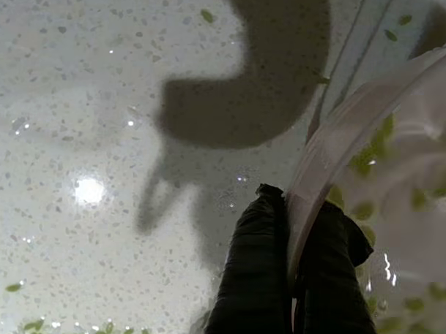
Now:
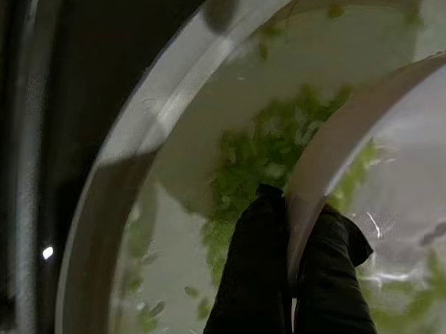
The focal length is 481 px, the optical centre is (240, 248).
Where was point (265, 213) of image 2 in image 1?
on the gripper
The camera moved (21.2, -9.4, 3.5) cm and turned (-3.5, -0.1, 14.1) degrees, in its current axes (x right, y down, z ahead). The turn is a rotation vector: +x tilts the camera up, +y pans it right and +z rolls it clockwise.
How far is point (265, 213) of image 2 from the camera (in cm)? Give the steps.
Match in image 1: it moves with the camera, so can't triangulate
Estimated depth ≈ 12.3 cm
